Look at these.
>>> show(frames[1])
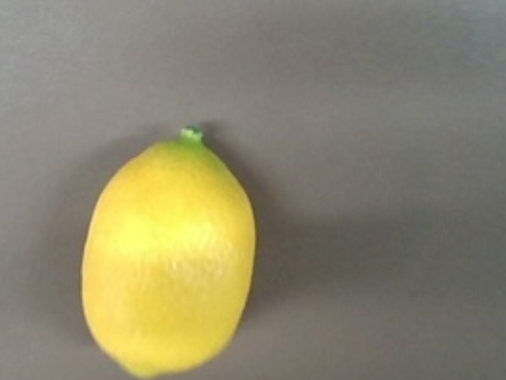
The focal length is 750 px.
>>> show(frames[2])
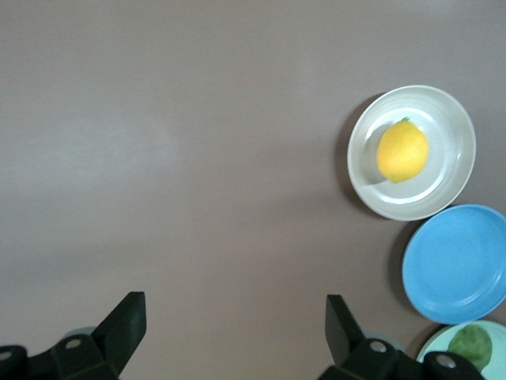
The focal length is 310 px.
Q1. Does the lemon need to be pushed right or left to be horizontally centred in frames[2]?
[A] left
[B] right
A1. A

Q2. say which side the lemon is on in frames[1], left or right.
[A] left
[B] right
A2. A

